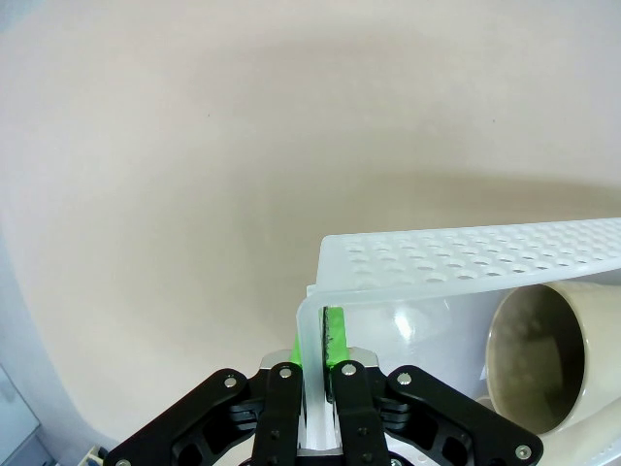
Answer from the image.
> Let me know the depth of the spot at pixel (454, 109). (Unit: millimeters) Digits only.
191
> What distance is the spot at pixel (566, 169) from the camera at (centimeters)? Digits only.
18.4
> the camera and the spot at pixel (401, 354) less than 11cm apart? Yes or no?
no
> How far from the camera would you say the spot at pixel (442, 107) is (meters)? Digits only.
0.192
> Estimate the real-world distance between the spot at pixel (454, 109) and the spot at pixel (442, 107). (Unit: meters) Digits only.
0.007
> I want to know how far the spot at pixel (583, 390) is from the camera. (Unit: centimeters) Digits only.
11.5
